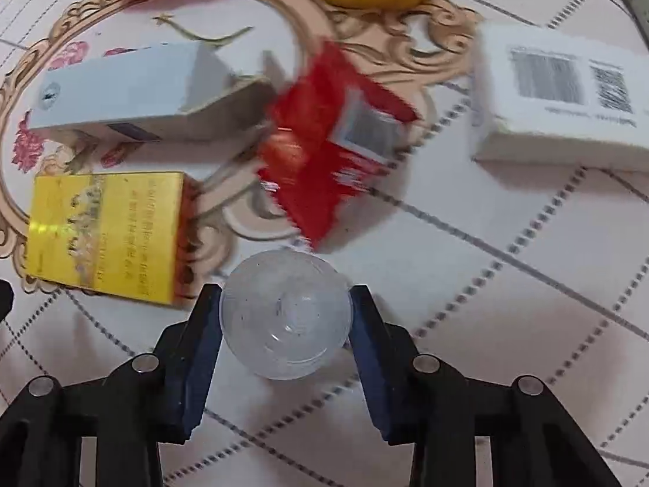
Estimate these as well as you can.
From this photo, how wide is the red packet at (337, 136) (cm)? 5.6cm
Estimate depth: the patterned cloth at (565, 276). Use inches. 4.4in
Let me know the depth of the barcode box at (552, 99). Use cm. 9.5cm
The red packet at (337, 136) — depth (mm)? 109mm
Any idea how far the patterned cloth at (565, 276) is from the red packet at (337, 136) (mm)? 111mm
